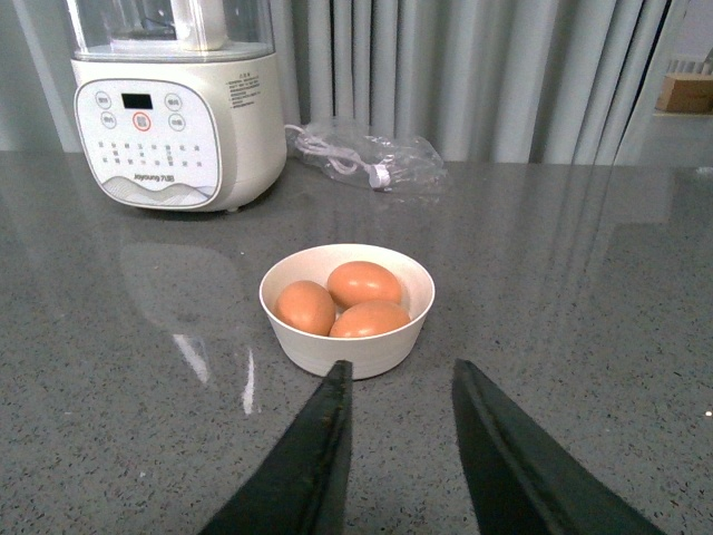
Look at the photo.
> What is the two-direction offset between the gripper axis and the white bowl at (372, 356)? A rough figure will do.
right 1 millimeter, down 110 millimeters
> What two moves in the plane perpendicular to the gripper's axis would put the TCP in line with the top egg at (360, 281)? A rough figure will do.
left 6 millimeters / down 99 millimeters
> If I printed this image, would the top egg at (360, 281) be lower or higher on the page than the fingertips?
higher
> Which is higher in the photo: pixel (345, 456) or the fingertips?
the fingertips
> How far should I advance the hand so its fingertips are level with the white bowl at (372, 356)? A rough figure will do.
134 millimeters
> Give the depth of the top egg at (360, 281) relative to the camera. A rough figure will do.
326 millimeters
